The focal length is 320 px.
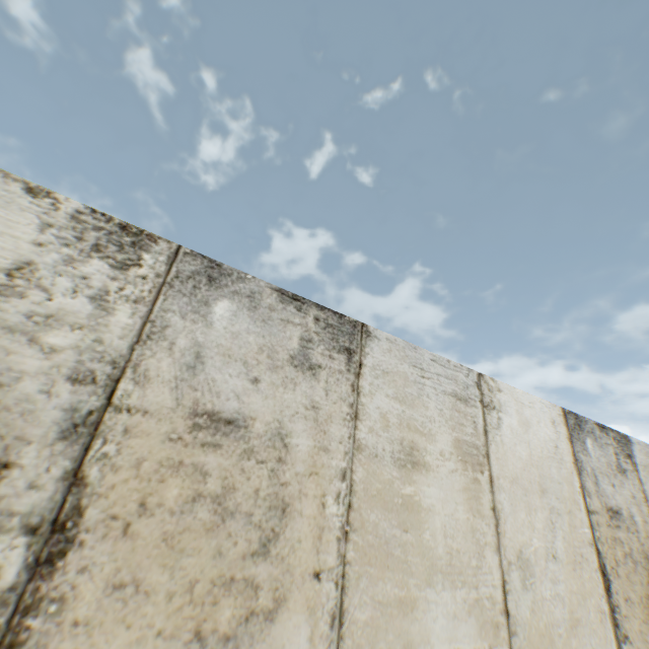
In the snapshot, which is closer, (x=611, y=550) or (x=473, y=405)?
(x=473, y=405)

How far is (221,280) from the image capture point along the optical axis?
182cm

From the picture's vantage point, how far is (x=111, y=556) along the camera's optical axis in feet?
3.89

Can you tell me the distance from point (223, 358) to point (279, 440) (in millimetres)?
508

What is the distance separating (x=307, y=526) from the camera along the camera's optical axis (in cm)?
157

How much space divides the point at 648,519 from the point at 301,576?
388 centimetres

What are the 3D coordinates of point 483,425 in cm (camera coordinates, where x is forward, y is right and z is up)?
(250, 122, -78)

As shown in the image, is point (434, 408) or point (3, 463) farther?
point (434, 408)

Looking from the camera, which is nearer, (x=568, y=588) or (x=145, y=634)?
(x=145, y=634)

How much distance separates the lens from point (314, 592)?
1483 mm

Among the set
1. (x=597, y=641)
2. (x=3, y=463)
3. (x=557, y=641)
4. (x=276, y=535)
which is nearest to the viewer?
(x=3, y=463)

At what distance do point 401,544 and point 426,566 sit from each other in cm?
21

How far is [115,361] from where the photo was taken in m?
1.42

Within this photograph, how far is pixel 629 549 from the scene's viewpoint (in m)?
2.89

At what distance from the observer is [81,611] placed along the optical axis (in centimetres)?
110

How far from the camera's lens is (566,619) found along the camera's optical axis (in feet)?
7.23

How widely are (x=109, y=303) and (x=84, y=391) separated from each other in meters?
0.41

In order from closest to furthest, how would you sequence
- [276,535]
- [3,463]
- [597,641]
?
1. [3,463]
2. [276,535]
3. [597,641]

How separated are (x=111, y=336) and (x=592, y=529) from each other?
383 centimetres

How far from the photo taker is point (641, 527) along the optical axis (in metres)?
3.13

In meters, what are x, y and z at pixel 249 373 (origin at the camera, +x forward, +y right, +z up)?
(1.71, -0.39, -0.26)

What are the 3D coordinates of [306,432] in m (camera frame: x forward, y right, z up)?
(1.75, -0.10, -0.58)

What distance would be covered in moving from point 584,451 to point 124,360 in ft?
12.9
